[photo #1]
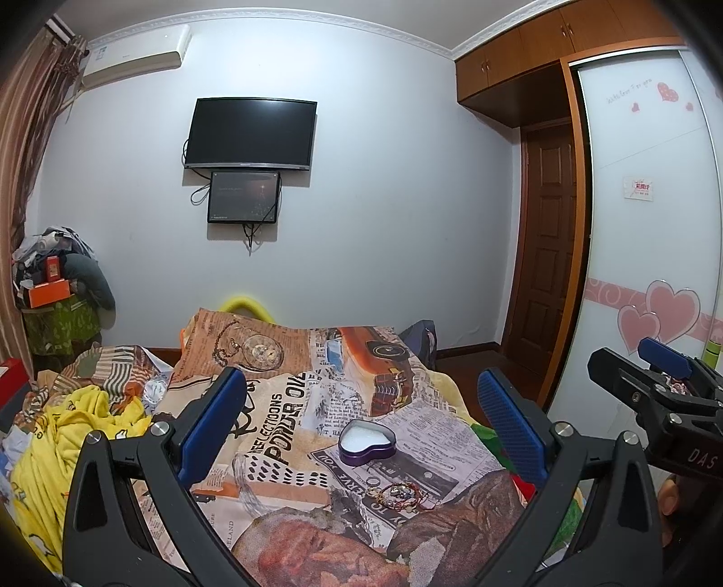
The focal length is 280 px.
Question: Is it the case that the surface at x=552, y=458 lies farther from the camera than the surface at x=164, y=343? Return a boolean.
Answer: False

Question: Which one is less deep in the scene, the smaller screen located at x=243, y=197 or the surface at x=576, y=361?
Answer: The surface at x=576, y=361.

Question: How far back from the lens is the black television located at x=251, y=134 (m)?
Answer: 1.25 meters.

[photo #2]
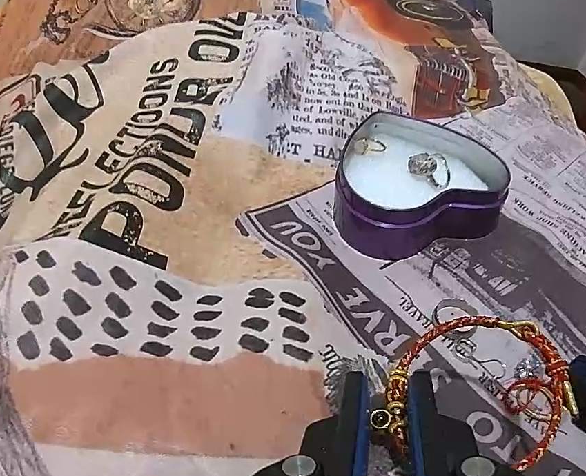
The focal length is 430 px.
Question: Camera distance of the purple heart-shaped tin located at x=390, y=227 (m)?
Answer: 0.20 meters.

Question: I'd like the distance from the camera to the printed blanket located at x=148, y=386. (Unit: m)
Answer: 0.13 meters.

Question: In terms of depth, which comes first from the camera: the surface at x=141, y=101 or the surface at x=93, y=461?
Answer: The surface at x=93, y=461.

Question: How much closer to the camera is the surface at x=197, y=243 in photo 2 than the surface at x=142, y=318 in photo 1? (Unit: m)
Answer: 1.10 meters.

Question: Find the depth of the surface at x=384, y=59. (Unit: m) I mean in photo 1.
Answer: 1.42 meters.

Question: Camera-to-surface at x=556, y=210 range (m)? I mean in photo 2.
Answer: 0.24 meters.

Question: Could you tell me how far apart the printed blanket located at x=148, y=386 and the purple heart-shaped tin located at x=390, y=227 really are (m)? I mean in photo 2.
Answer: 0.13 meters.

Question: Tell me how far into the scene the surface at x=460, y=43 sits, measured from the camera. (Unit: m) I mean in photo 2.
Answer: 0.51 meters.

